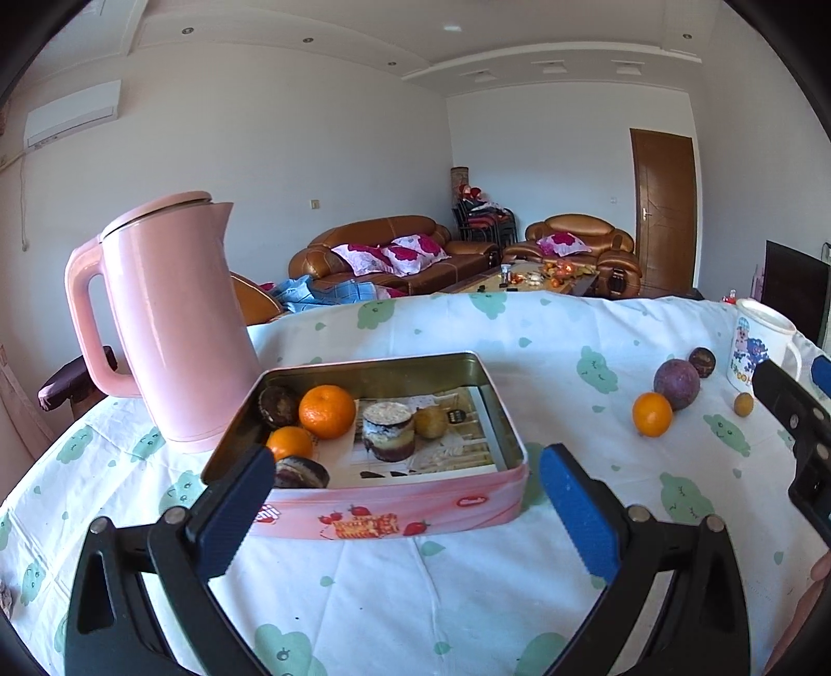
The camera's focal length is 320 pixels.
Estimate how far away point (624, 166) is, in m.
2.749
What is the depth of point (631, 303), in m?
0.336
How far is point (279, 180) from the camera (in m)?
2.274
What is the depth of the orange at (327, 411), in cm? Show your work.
True size ~ 4.4 cm
Edges: (327, 385), (327, 439)
Size in the image = 439 - 385 = 54 px
Depth = focal length * true size / size in the image = 320 * 4.4 / 54 = 26.1 cm
